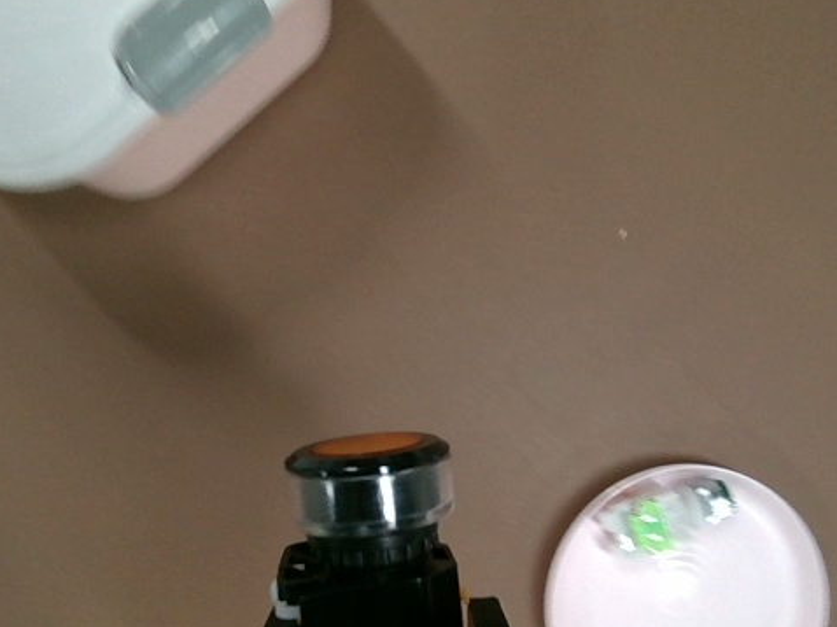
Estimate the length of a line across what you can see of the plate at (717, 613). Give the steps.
Real span ≈ 18.8 cm
Edge pixels: (550, 570), (827, 611)
Span in the image = √((827 - 550)² + (611 - 570)²) = 280 px
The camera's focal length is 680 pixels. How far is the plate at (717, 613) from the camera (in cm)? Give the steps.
Distance from the camera = focal length · real span / span in the image = 680 · 18.8 / 280 = 45.7 cm
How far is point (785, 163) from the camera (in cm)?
45.3
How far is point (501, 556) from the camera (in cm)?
44.9
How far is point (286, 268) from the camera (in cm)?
43.8
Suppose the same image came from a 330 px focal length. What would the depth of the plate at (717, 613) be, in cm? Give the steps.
Distance from the camera = focal length · real span / span in the image = 330 · 18.8 / 280 = 22.2 cm
